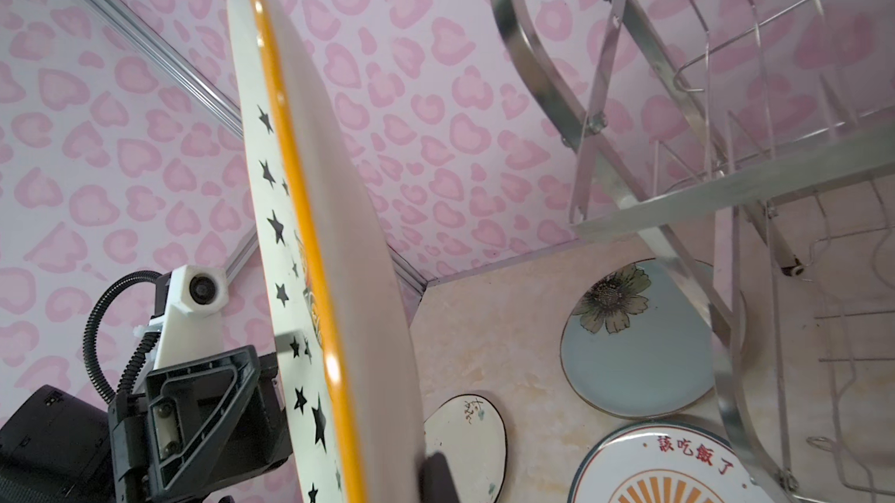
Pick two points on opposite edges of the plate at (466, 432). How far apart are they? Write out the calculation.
Real span ≈ 15.9 cm
Edges: (445, 402), (498, 497)
Span in pixels = √((498 - 445)² + (497 - 402)²) = 109 px
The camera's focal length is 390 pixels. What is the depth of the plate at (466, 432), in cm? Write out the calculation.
Distance from the camera = focal length × real span / span in pixels = 390 × 15.9 / 109 = 56.9 cm
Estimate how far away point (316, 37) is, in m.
0.628
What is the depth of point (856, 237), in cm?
37.1
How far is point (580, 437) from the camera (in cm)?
45.9
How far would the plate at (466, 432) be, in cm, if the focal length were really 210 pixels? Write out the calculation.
Distance from the camera = focal length × real span / span in pixels = 210 × 15.9 / 109 = 30.6 cm
